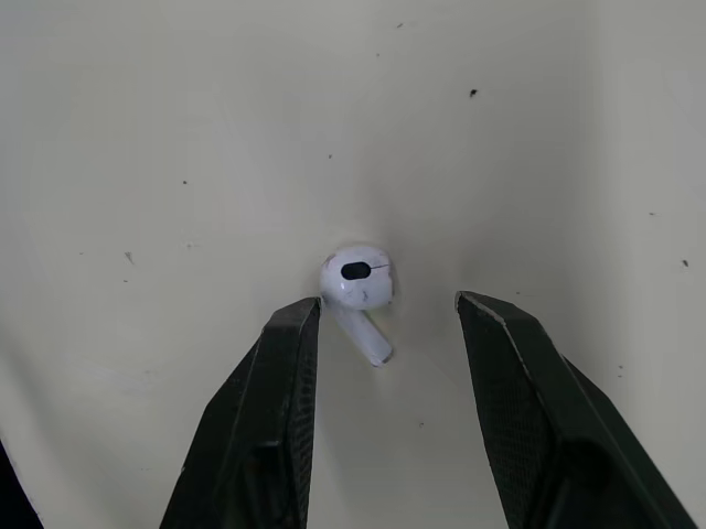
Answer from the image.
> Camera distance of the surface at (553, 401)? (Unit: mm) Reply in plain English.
In camera coordinates, the surface at (553, 401) has a depth of 61 mm.
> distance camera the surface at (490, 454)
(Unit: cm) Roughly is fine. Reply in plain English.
The surface at (490, 454) sits 8 cm from the camera.
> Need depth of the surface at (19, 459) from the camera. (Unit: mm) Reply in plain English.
The depth of the surface at (19, 459) is 126 mm.
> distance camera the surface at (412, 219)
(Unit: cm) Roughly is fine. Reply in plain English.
The surface at (412, 219) is at a depth of 10 cm.
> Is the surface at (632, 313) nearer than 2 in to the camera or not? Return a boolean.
false
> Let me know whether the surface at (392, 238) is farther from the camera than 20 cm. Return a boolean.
false
